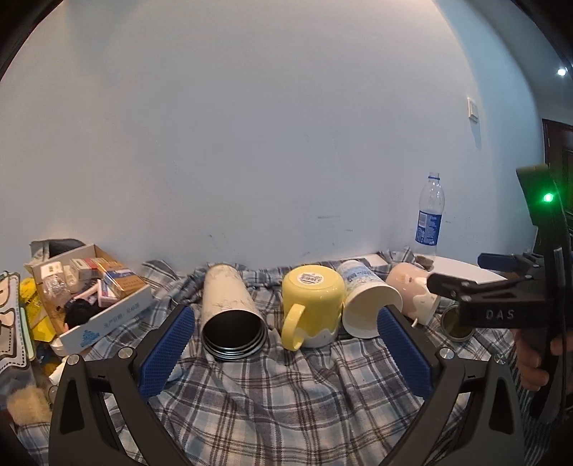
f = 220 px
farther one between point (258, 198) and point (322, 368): Point (258, 198).
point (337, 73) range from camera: 0.388 metres.
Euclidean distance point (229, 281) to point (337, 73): 0.494 metres.
